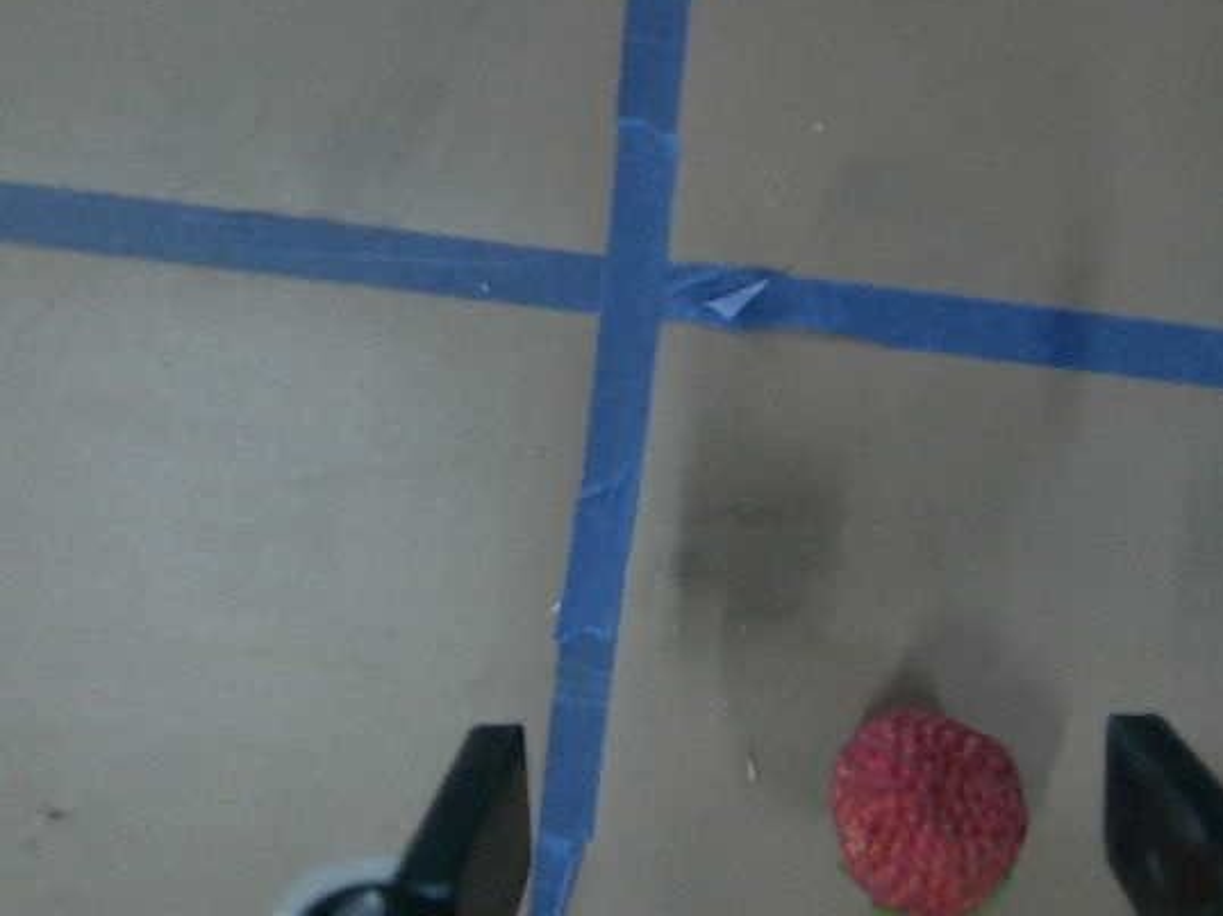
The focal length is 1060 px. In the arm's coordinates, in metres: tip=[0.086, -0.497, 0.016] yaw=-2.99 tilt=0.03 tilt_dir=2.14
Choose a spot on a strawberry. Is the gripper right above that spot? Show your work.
Strawberry: pixel (926, 789)
Spot straight below the gripper: (799, 680)
Error right in the image ≈ 0.017 m
Error up in the image ≈ -0.008 m
Image right, in the arm's axes = (cos(yaw), sin(yaw)) = (cos(-2.99), sin(-2.99)) = (-0.989, -0.151)
Image up, in the arm's axes = (-sin(yaw), cos(yaw)) = (0.151, -0.989)
Move = error right * image right + error up * image up = 0.017 * (-0.989, -0.151) + (-0.008) * (0.151, -0.989) = (-0.018, 0.005) m
Goal = tip + move = (0.086, -0.497) + (-0.018, 0.005) = (0.068, -0.492) m
Length of the move = sqrt((-0.018)^2 + 0.005^2) = 0.019 m
Lined up (within 0.02 m)? 0.019 < 0.02, so yes
